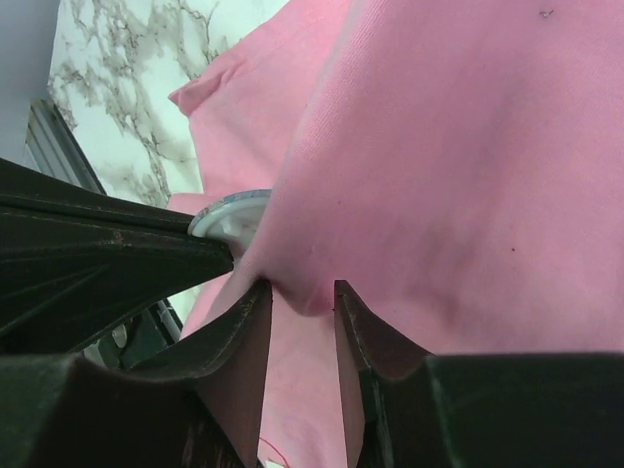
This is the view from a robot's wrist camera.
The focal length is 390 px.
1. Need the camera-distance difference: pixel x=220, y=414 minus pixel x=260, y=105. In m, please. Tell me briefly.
Close to -0.177 meters.
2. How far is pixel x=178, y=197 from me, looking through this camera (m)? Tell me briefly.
Approximately 0.302 meters.
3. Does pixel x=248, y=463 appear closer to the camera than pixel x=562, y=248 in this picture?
yes
